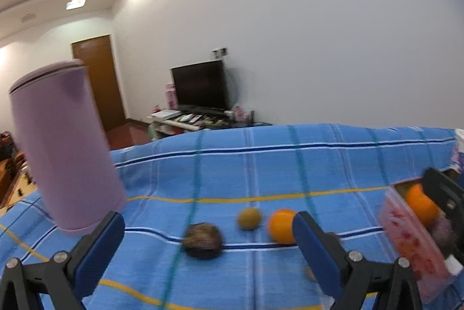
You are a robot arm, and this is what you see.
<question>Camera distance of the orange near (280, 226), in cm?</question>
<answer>18.6 cm</answer>
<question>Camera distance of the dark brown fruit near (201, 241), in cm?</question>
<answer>18.9 cm</answer>
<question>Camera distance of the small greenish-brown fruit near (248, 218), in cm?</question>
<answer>21.7 cm</answer>
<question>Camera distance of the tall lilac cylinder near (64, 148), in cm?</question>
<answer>20.3 cm</answer>
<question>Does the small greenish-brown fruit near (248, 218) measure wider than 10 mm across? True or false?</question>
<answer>true</answer>
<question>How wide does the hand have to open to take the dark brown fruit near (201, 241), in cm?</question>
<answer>4.3 cm</answer>
